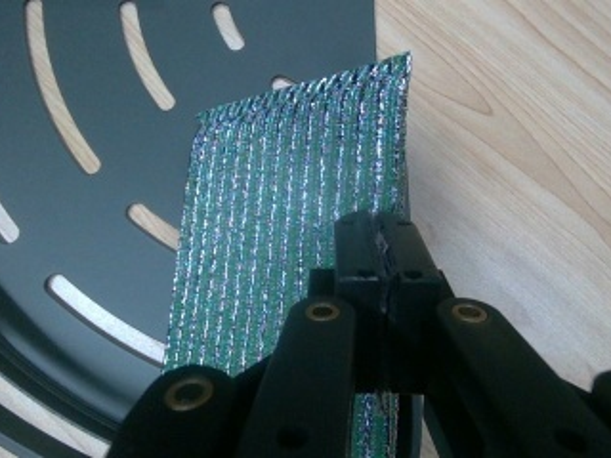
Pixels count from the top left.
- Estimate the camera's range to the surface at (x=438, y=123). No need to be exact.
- 18 cm
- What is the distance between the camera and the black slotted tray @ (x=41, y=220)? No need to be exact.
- 17 cm
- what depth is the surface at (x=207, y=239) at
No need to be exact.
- 16 cm
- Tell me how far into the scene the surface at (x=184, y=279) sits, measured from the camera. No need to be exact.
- 16 cm
